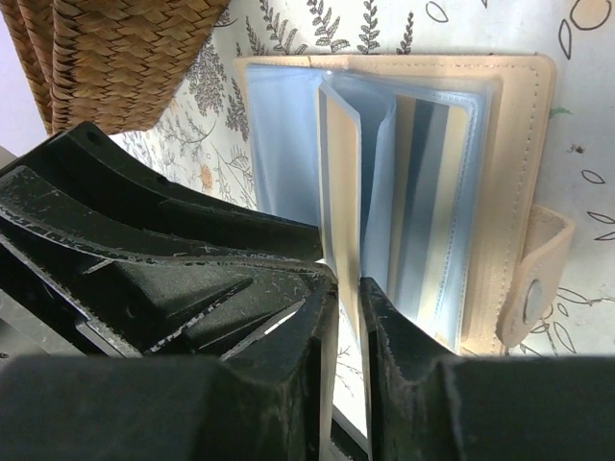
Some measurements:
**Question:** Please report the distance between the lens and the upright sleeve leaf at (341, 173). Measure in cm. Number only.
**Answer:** 14.4

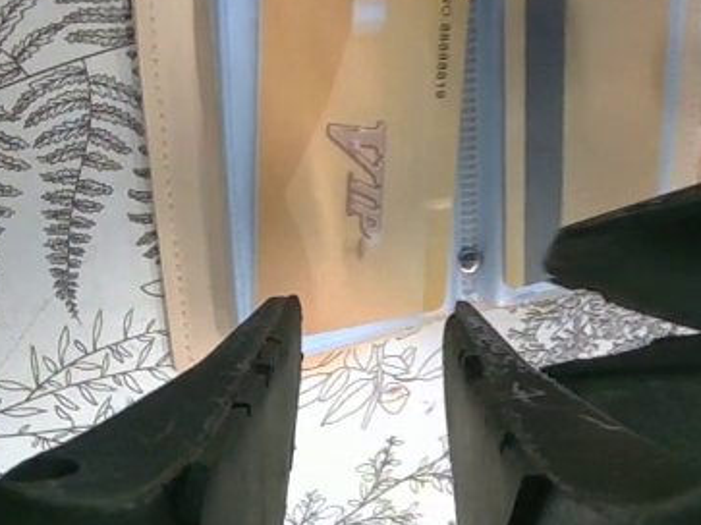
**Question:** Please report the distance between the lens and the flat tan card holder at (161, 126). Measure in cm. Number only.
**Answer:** 18.3

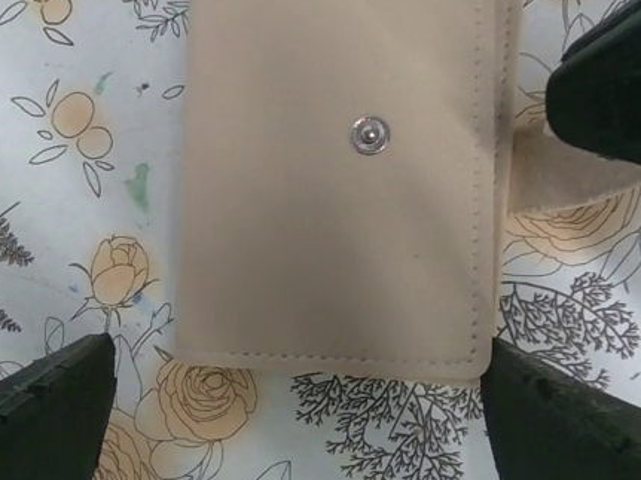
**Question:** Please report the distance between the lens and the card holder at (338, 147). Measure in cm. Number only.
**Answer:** 14.3

